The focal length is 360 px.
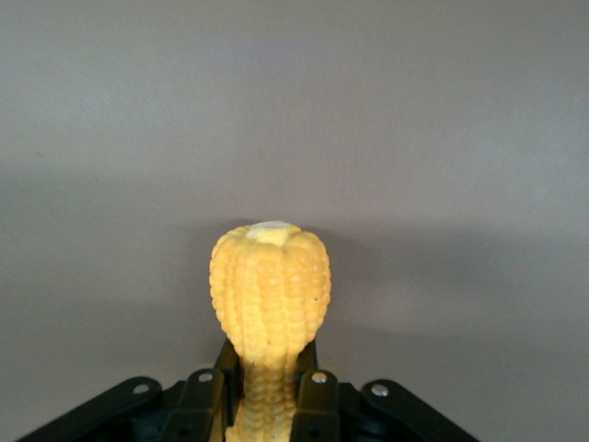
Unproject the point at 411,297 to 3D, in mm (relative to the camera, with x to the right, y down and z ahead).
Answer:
(60, 39, 185)

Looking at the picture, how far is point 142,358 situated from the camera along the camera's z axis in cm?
19.1

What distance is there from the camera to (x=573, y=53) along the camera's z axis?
167 millimetres

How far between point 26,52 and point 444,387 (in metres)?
0.272

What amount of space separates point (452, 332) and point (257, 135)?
0.143m

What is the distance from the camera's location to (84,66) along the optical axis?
0.171 meters

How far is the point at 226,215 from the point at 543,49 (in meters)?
0.171

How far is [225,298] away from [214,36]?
123mm

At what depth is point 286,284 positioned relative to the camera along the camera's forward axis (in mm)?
127

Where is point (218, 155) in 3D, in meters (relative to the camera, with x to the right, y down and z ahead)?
(-0.039, -0.033, 0.176)

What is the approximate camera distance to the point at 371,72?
0.169m

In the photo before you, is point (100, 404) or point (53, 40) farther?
point (53, 40)

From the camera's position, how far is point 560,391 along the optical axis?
19.0 cm

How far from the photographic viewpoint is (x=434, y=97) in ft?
0.559

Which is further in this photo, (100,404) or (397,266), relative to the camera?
(397,266)

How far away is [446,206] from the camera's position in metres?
0.178

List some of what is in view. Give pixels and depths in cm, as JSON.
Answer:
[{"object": "corn", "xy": [269, 285], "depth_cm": 12.6}]
